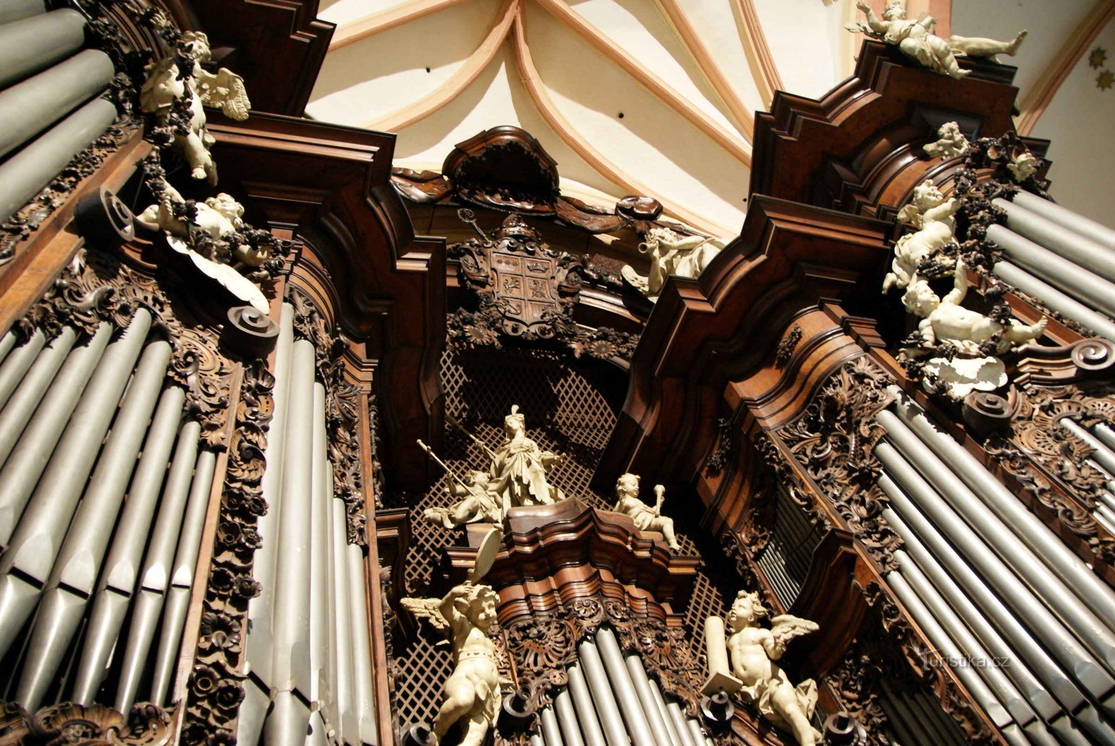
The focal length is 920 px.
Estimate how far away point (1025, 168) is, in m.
7.012
